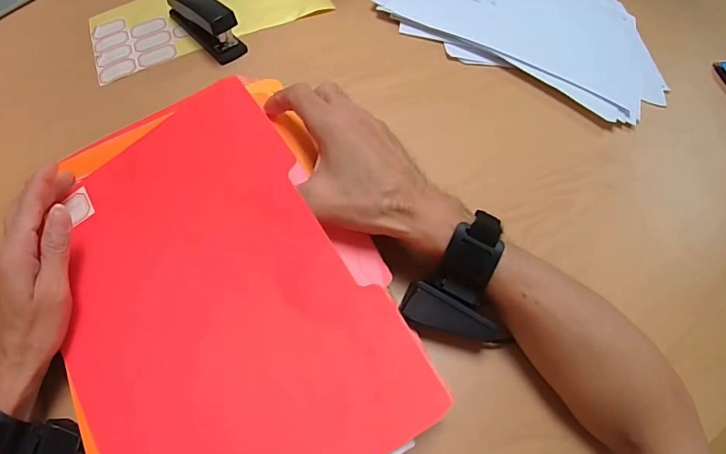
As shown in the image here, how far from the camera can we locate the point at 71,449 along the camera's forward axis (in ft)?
0.838

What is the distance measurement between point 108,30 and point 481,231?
1.523ft

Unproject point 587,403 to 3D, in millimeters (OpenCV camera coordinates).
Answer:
(168, 119, 299)

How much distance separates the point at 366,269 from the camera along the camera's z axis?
0.339 m

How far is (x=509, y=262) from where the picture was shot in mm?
304

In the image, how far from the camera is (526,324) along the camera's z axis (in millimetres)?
307

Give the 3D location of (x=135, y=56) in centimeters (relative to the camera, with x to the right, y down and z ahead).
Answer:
(-23.7, -19.3, 45.1)

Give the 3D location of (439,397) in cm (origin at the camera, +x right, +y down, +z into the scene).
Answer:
(5.2, 10.5, 28.5)

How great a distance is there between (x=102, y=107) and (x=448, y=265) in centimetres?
36.4

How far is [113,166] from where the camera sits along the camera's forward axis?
1.124ft

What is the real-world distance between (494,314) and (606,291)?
0.128m

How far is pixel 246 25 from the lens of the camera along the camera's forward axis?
488 mm

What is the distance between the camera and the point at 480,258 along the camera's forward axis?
30.6cm

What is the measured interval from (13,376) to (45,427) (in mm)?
43

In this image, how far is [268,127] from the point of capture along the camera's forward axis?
0.343 metres

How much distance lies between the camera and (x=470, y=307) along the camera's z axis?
1.065 feet
